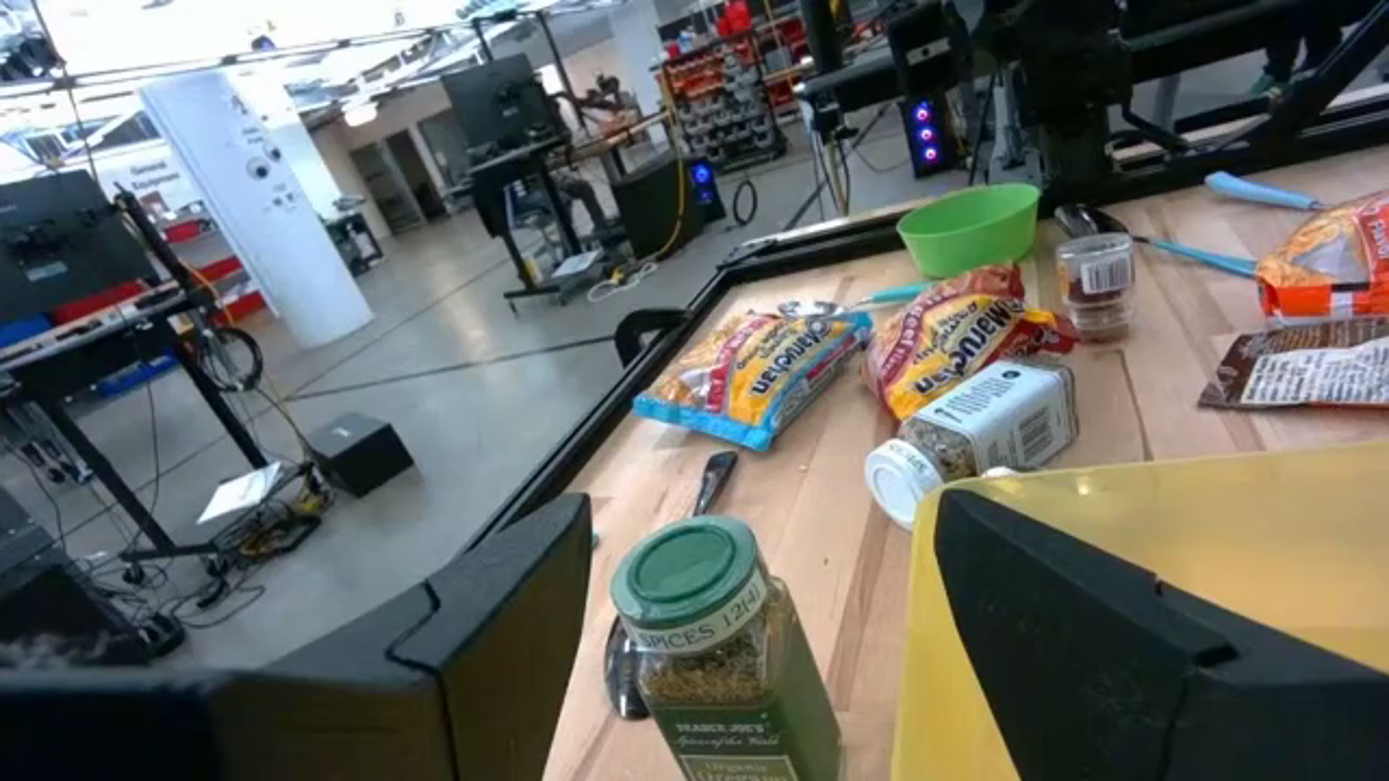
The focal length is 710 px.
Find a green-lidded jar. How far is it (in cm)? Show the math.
Pixel: (730, 684)
Edge pixels: (642, 694), (802, 633)
Span in the image = √((802 - 642)² + (694 - 633)²) = 171 px
Physical span ≈ 5.2 cm
Depth = focal length · physical span / span in the image = 710 · 5.2 / 171 = 21.6 cm
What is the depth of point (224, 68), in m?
4.79
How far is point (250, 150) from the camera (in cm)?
471.5
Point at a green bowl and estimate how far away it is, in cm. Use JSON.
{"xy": [990, 237], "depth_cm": 56.4}
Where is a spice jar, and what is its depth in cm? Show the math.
Pixel: (1001, 424)
Edge pixels: (877, 502), (1073, 377)
Span in the image = √((1073 - 877)² + (502 - 377)²) = 232 px
Physical span ≈ 11.4 cm
Depth = focal length · physical span / span in the image = 710 · 11.4 / 232 = 34.9 cm
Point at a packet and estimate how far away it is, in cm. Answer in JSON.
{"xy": [734, 389], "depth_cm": 47.0}
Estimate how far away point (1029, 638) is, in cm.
8.1
